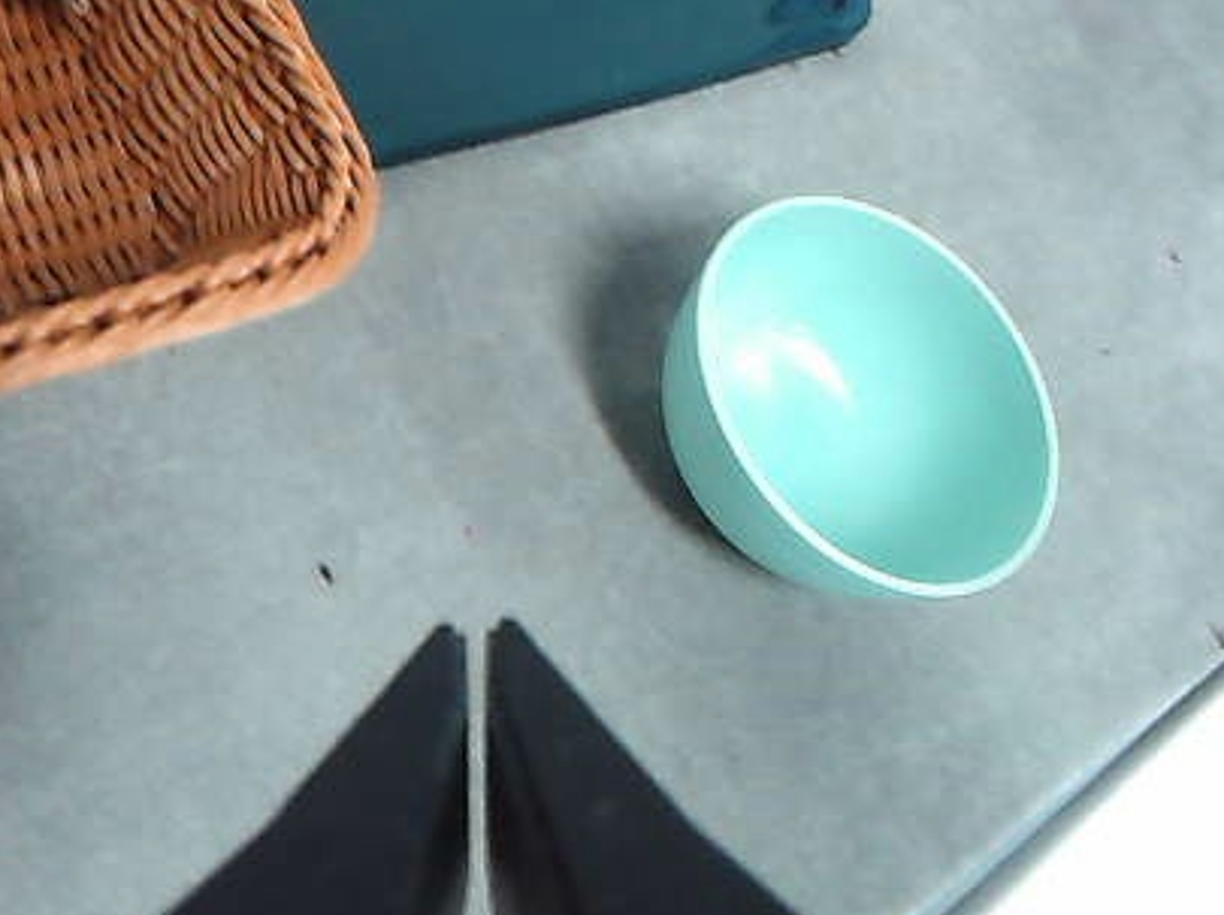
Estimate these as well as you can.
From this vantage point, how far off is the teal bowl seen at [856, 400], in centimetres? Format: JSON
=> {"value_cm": 44.7}
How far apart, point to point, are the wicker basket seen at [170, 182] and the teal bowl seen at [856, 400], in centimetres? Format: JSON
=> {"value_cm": 22.9}
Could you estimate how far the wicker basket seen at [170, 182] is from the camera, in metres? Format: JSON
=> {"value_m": 0.365}
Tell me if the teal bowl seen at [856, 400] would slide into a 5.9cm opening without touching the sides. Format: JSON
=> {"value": false}
